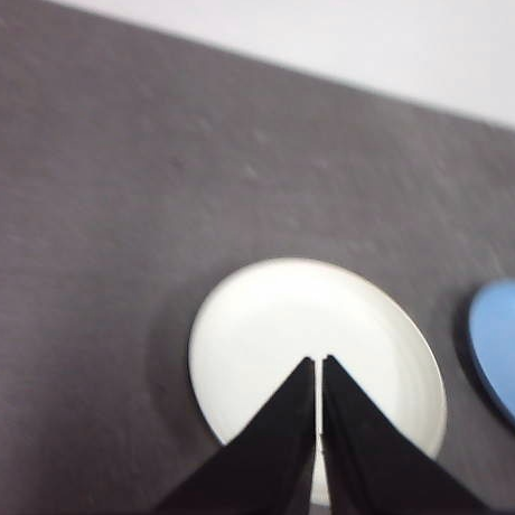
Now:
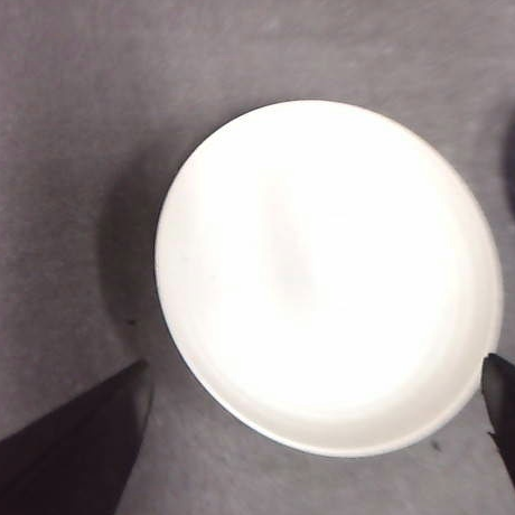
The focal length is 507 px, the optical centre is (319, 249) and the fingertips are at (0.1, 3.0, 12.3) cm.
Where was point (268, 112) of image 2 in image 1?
[284, 263]
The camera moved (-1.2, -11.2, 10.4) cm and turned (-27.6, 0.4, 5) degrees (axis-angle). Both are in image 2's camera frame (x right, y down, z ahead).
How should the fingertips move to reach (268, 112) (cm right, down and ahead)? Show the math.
Same point in image 1: (284, 263)
Lens distortion: small
With the camera's turn undone = (284, 263) rotated by (27.6, -0.4, -5) degrees = (266, 6)
Shift in y = 6 - 112 = -106 px
Pixels from centre = 6 - 249 = -243 px
Depth = (focal length * move down - pixels from centre * move ahead) / shift = (507 * (-11.2) - (-243) * 10.4) / (-106) = (-5678.4 - (-2527.2)) / (-106) = -3151.2 / (-106) = 29.7 cm
Right of the camera = (x - centre x) * depth / focal length = (268 - 319) * 29.7 / 507 = -3.0 cm
Down from the camera = (y - centre y) * depth / focal length = (112 - 249) * 29.7 / 507 = -8.0 cm
From the fingertips = (right, down, depth) - fingertips = (-3.0, -8.0, 29.7) - (0.1, 3.0, 12.3) = (-3.1, -11.0, 17.4) cm
Is that point where the fingertips would close? no
